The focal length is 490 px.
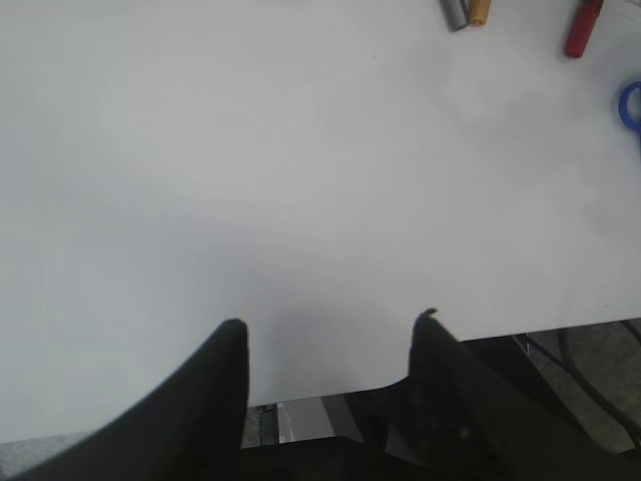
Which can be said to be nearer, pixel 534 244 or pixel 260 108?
pixel 260 108

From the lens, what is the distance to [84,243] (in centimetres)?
30.1

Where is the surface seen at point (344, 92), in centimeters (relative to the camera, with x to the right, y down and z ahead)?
(1.5, -8.6, 32.0)

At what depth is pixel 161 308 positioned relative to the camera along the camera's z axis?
311mm

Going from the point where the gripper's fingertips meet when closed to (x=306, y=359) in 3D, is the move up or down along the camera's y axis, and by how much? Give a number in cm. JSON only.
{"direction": "down", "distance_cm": 5.8}

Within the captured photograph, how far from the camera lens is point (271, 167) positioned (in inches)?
12.43

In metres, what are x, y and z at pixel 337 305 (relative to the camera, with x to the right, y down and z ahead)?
(0.011, 0.054, 0.329)

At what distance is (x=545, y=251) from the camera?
35.0 centimetres

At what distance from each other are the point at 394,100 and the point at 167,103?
0.144 meters

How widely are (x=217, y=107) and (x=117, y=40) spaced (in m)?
0.069

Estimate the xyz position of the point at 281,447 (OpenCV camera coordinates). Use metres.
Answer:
(-0.026, 0.148, 0.330)

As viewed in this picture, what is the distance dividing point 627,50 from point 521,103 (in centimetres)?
8.9

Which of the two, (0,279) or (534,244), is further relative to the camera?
(534,244)

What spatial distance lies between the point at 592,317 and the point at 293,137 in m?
0.250

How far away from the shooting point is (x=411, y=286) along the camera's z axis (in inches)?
13.22

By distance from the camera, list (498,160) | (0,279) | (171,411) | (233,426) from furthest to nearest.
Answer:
(498,160) > (0,279) > (233,426) > (171,411)

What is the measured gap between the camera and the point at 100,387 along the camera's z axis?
309mm

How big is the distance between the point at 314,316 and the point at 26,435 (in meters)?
0.191

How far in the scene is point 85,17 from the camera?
293mm

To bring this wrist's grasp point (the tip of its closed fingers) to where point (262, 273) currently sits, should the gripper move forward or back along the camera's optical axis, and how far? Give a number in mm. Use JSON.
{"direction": "forward", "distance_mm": 199}

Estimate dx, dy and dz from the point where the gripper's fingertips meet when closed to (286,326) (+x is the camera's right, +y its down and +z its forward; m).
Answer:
(-0.024, 0.035, 0.204)

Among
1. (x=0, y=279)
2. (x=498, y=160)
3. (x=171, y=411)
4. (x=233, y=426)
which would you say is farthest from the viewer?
(x=498, y=160)

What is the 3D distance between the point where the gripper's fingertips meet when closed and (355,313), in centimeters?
21.3

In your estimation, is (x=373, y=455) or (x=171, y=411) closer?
(x=171, y=411)

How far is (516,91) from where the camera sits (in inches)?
13.36

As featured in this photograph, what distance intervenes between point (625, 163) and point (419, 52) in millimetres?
171

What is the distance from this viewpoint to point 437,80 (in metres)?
0.330
